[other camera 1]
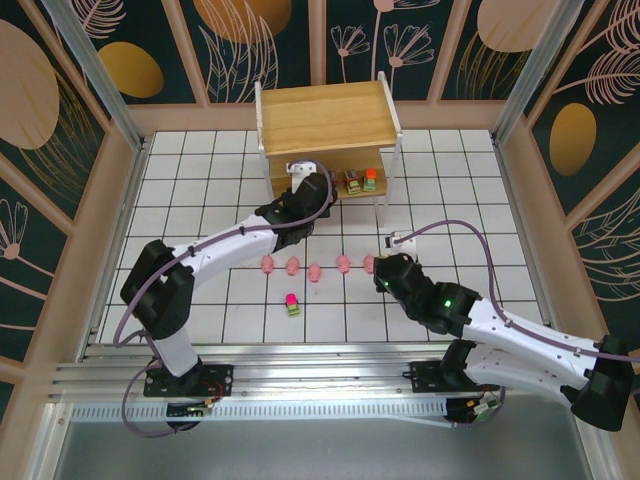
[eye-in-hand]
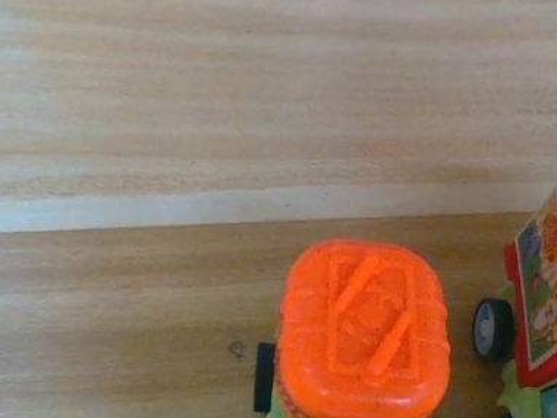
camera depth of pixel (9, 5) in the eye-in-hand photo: 0.175 m
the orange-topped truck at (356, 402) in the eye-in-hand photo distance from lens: 0.076 m
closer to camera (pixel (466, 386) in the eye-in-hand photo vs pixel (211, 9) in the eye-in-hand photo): Pixel (466, 386) in the eye-in-hand photo
